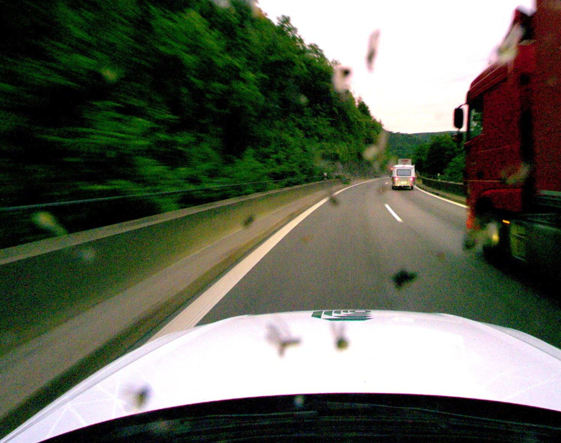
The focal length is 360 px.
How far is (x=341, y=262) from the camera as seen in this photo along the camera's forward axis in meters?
6.49

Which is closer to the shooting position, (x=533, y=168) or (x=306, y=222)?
(x=533, y=168)

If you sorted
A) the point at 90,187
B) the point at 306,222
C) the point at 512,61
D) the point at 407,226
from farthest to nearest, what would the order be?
the point at 90,187
the point at 306,222
the point at 407,226
the point at 512,61

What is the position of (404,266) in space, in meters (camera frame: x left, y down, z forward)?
(-2.05, 0.74, 5.91)

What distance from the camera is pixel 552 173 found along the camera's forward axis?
3.93 meters

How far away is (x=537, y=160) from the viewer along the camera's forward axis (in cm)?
394

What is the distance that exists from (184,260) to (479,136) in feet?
17.8

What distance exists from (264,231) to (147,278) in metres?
4.11

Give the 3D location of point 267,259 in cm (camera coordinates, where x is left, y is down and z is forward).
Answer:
(19, 65, 666)

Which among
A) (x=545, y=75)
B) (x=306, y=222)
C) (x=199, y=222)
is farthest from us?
(x=306, y=222)

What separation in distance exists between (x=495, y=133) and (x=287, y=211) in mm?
8633

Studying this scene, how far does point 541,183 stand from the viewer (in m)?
4.52

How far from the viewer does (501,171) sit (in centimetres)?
504

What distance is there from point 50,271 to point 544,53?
18.5 feet

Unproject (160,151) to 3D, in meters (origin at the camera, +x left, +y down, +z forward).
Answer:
(6.69, -3.99, 21.62)

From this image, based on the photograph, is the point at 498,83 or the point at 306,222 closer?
the point at 498,83

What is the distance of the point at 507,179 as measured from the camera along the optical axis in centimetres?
483

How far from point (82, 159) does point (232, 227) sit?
304 inches

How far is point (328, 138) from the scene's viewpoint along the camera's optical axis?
51052 mm

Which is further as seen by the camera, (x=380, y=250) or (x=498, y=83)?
(x=380, y=250)

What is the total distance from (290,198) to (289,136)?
27.9 m

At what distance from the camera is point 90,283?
4265mm

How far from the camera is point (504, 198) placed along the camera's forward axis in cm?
490
